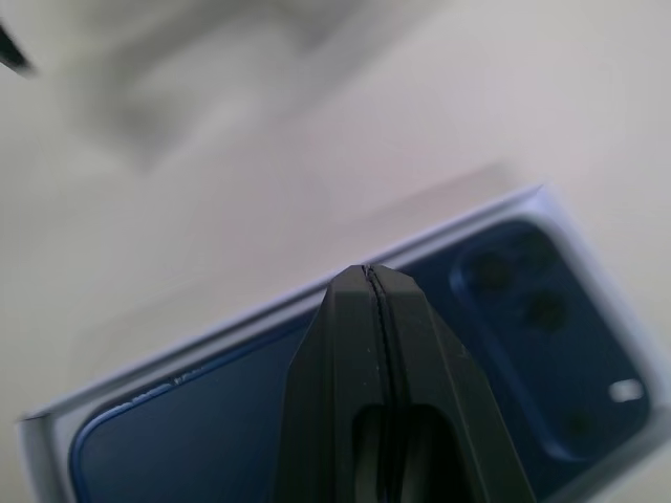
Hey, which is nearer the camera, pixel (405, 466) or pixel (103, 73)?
Pixel (405, 466)
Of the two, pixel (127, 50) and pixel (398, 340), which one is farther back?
Pixel (127, 50)
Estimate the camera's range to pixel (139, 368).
11.3 cm
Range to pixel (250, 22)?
16.7 cm
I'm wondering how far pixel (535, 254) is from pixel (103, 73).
16.6 cm
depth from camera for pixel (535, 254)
13.7 cm
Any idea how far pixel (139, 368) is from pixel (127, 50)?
11.8 cm
